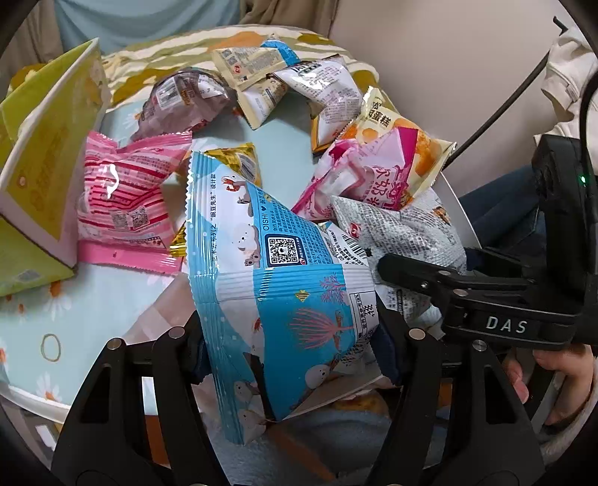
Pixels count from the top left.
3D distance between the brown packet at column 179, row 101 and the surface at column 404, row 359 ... 10.2 inches
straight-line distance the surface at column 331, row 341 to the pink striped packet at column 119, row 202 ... 6.2 inches
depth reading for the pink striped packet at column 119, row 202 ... 4.9 inches
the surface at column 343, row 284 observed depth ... 3.5 inches
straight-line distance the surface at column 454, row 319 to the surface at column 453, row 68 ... 34.8 inches
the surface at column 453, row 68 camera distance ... 20.3 inches
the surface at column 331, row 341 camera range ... 3.1 inches
